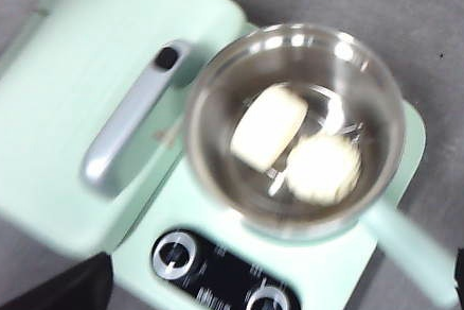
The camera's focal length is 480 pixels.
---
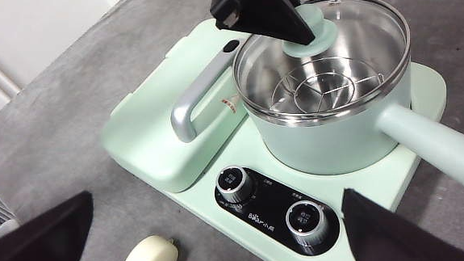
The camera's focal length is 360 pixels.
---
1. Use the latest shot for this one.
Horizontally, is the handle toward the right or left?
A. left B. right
B.
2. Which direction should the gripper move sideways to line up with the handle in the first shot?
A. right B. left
A.
